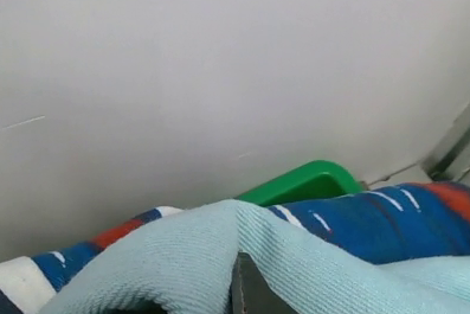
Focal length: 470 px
**How far does the hand need to go straight ahead to be even with the navy-white-red print trousers at [398, 222]? In mm, please.**
Roughly 50 mm.

**In this wrist-cam shot, is the navy-white-red print trousers at [398, 222] on the left or the right side of the fingers?**
Right, that's it.

